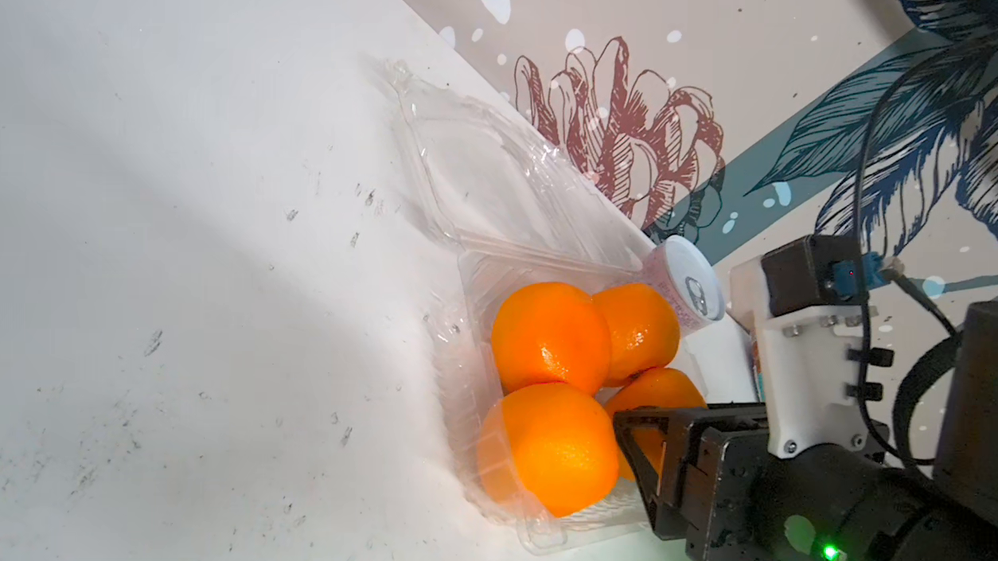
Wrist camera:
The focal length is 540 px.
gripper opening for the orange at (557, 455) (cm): 7
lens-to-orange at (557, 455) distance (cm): 26
